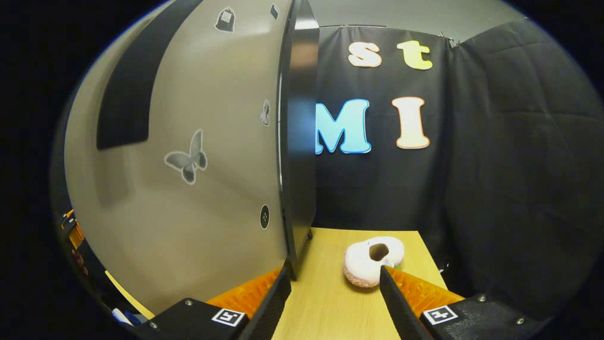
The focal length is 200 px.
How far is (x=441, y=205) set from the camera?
70.2 centimetres

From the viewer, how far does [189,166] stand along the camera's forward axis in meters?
0.142

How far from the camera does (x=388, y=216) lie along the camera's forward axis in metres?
0.778

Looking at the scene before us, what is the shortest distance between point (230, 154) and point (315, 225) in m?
0.733

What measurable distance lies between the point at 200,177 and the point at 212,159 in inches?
1.09

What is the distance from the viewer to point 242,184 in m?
0.241

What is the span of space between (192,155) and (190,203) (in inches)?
1.82

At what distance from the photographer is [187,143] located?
13.9 centimetres

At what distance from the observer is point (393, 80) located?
0.787 m

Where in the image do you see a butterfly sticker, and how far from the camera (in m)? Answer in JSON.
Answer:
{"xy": [187, 159], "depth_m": 0.139}

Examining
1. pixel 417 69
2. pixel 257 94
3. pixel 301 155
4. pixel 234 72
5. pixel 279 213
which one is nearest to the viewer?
pixel 234 72

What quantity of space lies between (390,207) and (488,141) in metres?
0.574

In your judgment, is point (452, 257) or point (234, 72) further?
point (452, 257)

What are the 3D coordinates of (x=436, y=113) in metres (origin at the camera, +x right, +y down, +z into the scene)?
(0.628, -0.334, 0.705)

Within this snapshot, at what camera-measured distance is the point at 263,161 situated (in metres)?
0.306

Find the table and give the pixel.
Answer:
[333,334]

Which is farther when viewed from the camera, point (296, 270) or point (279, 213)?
point (296, 270)

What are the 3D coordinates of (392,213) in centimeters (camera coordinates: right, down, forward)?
(41.3, 22.8, 77.3)

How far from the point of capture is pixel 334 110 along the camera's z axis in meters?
0.848
